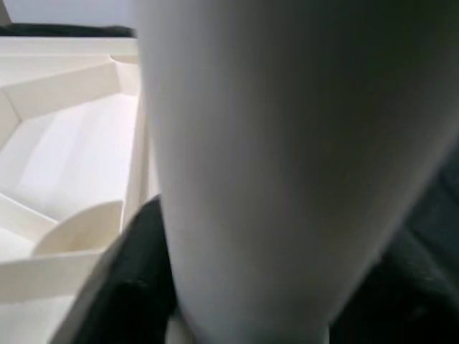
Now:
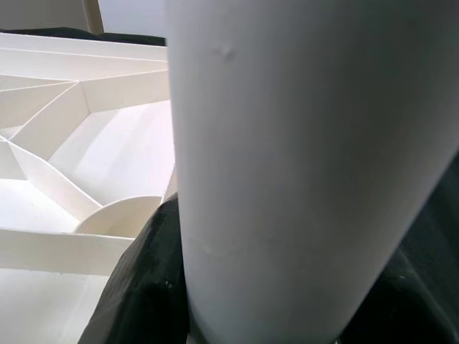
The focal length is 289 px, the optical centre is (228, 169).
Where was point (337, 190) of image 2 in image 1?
[308, 230]
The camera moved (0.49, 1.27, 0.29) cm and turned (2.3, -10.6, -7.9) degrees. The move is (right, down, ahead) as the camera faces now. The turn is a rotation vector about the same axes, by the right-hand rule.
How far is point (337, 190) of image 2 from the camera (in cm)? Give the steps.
In image 1: (308, 230)
Lens distortion: small
With the camera's turn undone = (308, 230) rotated by (-2.3, 10.6, 7.9) degrees = (359, 262)
Shift in y = 262 − 190 = 72 px
Pixels from centre = 262 − 169 = 93 px
Depth = (focal length × move down − pixels from centre × move ahead) ÷ shift = (289 × 1.27 − 93 × 0.29) ÷ 72 = (367.03 − 26.97) ÷ 72 = 340.06 ÷ 72 = 4.7 cm
